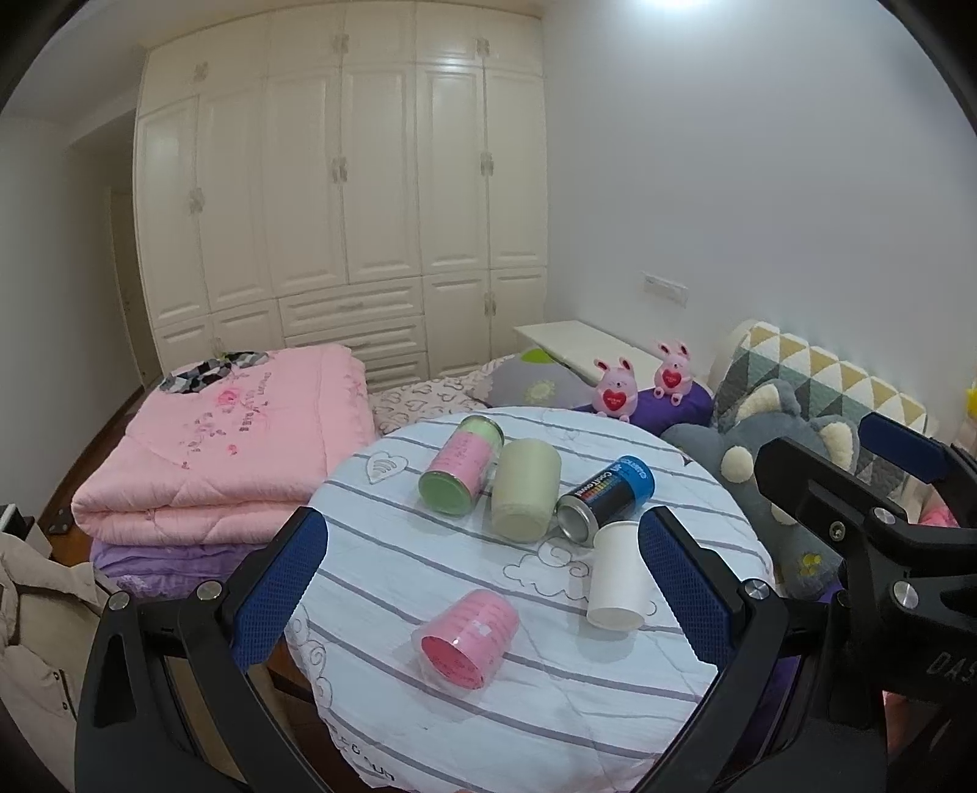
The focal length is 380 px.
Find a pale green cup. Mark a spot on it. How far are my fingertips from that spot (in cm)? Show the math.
Where the fingertips would meet: at (480, 498), depth ≈ 13.1 cm
Pale green cup: at (527, 474), depth ≈ 40.1 cm
Ahead = object depth − fingertip depth = 40.1 − 13.1 = 27.0 cm
Right of the fingertips ≈ 5.1 cm
Down from the fingertips ≈ 4.5 cm
Straight-line distance = √(ahead² + right² + down²) = √(27.0² + 5.1² + 4.5²) = 27.8 cm
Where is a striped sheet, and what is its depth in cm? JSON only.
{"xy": [581, 706], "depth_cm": 21.6}
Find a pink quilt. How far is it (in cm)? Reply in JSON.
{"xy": [218, 463], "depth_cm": 74.5}
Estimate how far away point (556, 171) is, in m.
1.852
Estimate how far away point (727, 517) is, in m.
0.386
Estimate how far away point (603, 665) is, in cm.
24.9
